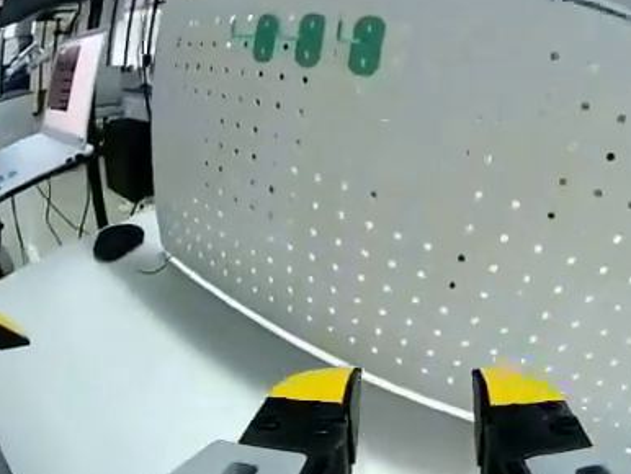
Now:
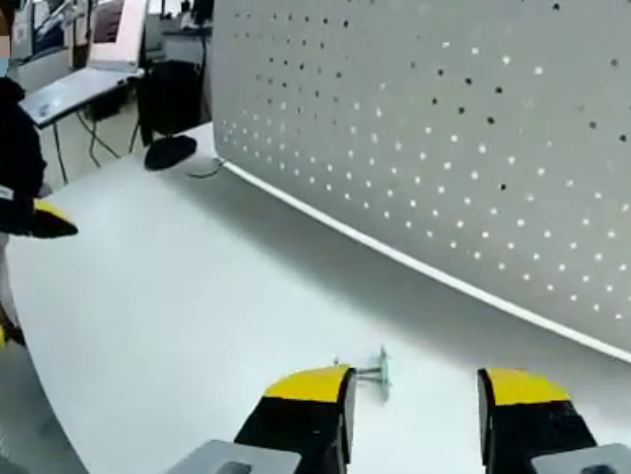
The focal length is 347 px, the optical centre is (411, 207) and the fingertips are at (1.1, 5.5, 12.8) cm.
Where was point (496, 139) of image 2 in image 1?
[442, 236]
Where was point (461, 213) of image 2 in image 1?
[410, 312]
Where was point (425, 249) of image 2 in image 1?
[374, 349]
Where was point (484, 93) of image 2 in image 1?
[427, 187]
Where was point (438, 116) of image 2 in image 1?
[379, 211]
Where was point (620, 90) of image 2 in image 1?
[581, 180]
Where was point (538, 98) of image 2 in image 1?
[486, 189]
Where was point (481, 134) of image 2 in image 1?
[426, 231]
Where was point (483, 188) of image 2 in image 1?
[431, 287]
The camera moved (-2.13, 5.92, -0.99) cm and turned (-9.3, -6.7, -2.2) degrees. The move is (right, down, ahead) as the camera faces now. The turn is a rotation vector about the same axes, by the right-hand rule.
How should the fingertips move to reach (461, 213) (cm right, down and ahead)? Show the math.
Match in image 1: (410, 312)
Lens distortion: too large to triangulate
Estimated depth ≈ 31.6 cm
Right of the camera = (x − centre x) × depth ÷ focal length = (461 − 411) × 31.6 ÷ 347 = 4.6 cm
Down from the camera = (y − centre y) × depth ÷ focal length = (213 − 207) × 31.6 ÷ 347 = 0.5 cm
From the fingertips = (right, down, depth) − fingertips = (4.6, 0.5, 31.6) − (1.1, 5.5, 12.8) = (3.5, -5.0, 18.8) cm
Would closing now pinch that exact spot? no
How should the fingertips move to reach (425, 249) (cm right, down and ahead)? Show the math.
Match in image 1: (374, 349)
Lens distortion: too large to triangulate
Estimated depth ≈ 35.5 cm
Right of the camera = (x − centre x) × depth ÷ focal length = (425 − 411) × 35.5 ÷ 347 = 1.4 cm
Down from the camera = (y − centre y) × depth ÷ focal length = (249 − 207) × 35.5 ÷ 347 = 4.3 cm
From the fingertips = (right, down, depth) − fingertips = (1.4, 4.3, 35.5) − (1.1, 5.5, 12.8) = (0.3, -1.2, 22.7) cm
Would closing now pinch that exact spot? no
